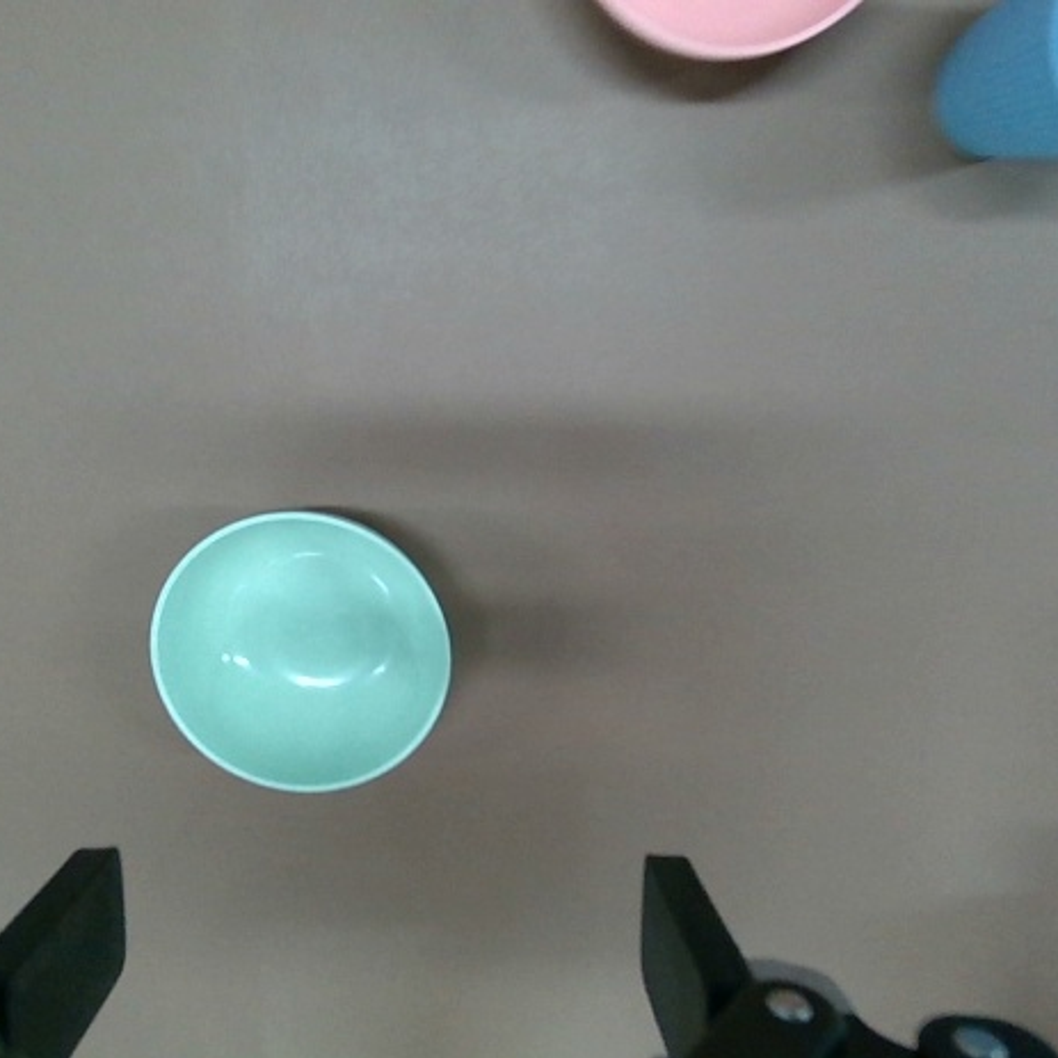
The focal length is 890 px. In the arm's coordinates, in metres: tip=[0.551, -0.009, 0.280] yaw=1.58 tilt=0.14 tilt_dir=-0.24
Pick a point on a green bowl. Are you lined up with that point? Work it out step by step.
Green bowl: at (302, 650)
Going straight down, the gripper lands at: (439, 533)
Offset right in the picture: about -0.071 m
Offset up in the picture: about -0.059 m
Picture right, in the arm's axes = (cos(yaw), sin(yaw)) = (cos(1.58), sin(1.58)) = (-0.009, 1.000)
Picture up, in the arm's axes = (-sin(yaw), cos(yaw)) = (-1.000, -0.009)
Move = offset right * picture right + offset up * picture up = -0.071 * (-0.009, 1.000) + (-0.059) * (-1.000, -0.009) = (0.060, -0.070) m
Goal = tip + move = (0.551, -0.009) + (0.060, -0.070) = (0.611, -0.079) m
Length of the move = sqrt(0.060^2 + (-0.070)^2) = 0.092 m
Lined up (within 0.02 m)? 0.092 >= 0.02, so no
